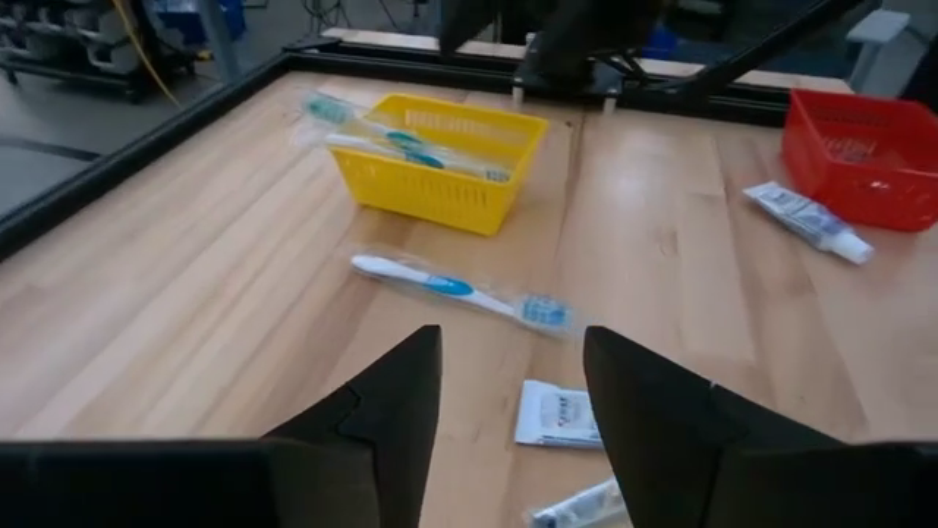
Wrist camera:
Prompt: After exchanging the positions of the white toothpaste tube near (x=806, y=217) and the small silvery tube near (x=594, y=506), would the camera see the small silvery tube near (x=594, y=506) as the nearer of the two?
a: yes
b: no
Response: b

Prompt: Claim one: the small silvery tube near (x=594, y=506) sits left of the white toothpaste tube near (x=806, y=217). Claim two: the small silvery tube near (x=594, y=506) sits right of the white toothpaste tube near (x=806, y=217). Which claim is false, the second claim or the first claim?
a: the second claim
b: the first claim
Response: a

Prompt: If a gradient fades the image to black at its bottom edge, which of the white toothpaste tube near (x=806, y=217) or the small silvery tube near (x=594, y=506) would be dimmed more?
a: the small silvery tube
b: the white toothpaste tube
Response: a

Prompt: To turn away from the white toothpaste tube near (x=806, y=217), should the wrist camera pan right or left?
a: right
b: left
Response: b

